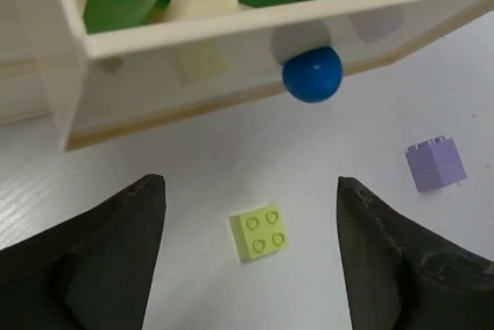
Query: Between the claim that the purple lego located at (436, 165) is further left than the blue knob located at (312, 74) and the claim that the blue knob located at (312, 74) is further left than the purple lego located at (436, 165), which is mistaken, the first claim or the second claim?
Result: the first claim
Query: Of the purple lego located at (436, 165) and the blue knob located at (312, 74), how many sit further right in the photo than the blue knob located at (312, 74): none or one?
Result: one
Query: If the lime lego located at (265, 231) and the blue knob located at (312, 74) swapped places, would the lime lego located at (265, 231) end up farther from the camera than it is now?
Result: no
